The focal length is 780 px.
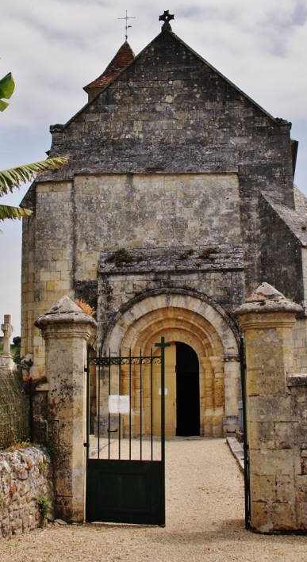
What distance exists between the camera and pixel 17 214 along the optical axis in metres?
8.98

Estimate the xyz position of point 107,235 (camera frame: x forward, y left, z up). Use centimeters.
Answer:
(1771, 105, 104)

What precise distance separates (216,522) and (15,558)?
2650 millimetres

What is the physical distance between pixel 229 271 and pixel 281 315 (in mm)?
8649

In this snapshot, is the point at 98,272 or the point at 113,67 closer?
the point at 98,272

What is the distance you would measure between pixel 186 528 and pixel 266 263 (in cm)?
940

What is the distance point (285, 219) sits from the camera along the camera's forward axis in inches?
676

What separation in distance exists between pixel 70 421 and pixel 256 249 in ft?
30.9

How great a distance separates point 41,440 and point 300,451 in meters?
2.92

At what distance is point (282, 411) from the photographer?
835 cm

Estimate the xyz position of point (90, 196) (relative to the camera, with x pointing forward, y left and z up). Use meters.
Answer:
(17.85, 1.47, 1.95)

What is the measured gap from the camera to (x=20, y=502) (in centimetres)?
815

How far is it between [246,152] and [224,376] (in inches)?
205

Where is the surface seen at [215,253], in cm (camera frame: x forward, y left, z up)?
(1737, -138, 63)

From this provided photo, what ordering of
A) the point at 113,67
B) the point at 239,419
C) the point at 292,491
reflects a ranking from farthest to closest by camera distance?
the point at 113,67 → the point at 239,419 → the point at 292,491

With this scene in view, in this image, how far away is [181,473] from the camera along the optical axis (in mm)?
12599

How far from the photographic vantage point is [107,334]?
16.9 m

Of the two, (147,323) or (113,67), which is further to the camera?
(113,67)

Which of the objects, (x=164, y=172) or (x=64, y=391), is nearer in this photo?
(x=64, y=391)

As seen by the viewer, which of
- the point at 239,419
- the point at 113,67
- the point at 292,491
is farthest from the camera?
the point at 113,67

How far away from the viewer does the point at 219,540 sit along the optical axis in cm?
807

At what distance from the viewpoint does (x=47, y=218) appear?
701 inches

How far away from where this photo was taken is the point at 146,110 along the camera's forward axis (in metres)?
18.2
